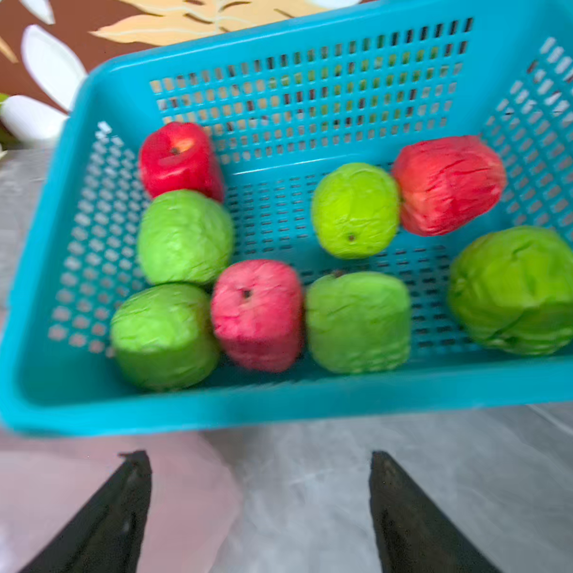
1. As seen by the hand camera, should the hand move up or down to line up on the red apple at <180, 164>?
In the picture, up.
2. Robot self-check: advance 30 cm in gripper direction; still short of the red apple at <180, 164>?
No
3. Give the horizontal offset in the image from the fingertips to the red apple at <180, 164>.
Roughly 6.1 cm to the left for the red apple at <180, 164>.
